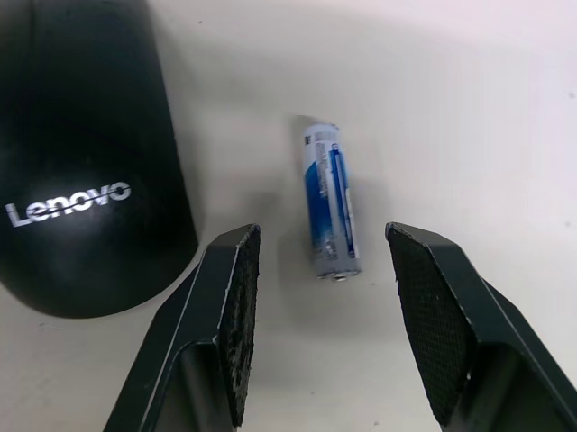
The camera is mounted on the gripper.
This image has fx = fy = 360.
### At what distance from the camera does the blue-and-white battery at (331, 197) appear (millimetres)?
115 millimetres

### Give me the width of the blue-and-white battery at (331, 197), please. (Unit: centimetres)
1.4 centimetres

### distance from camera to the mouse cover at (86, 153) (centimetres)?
9.4 centimetres

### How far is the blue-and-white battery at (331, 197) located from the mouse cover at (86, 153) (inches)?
2.8 inches

